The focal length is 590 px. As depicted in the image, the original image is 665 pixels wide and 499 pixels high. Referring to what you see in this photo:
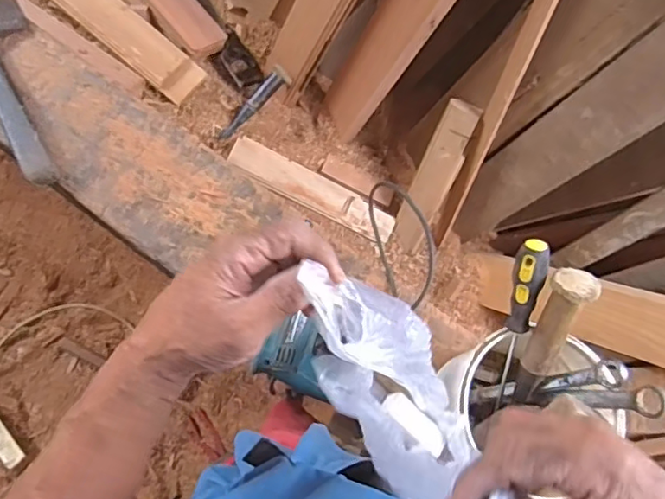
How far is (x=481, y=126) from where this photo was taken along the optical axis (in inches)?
40.00

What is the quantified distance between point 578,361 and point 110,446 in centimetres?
53.1

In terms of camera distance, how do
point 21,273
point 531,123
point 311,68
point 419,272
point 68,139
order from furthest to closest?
point 21,273
point 419,272
point 311,68
point 531,123
point 68,139

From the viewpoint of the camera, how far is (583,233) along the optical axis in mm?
1120

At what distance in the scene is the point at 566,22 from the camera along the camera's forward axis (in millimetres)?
824

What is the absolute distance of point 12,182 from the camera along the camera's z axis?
1531 mm

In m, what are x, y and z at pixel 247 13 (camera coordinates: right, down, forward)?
(-0.185, -0.516, 1.281)

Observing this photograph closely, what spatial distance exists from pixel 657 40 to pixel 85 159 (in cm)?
80.8

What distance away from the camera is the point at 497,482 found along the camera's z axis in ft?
0.922

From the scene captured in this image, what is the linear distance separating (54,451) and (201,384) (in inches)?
40.13

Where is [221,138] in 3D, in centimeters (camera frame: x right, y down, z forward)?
(-22.2, -22.2, 117.6)

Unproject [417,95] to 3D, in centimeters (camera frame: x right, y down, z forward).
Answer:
(17.0, -31.0, 117.5)

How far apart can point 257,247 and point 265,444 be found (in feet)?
0.651

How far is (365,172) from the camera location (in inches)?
48.87

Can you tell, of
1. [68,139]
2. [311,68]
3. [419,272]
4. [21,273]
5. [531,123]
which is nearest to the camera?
[68,139]

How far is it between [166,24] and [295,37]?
27.8 centimetres

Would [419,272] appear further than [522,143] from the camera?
Yes

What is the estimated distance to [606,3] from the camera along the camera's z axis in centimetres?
77.3

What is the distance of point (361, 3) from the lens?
1078 millimetres

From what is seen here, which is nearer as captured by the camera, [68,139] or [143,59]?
[68,139]

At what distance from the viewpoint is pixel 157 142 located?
88.2cm

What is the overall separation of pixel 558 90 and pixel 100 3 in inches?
35.26
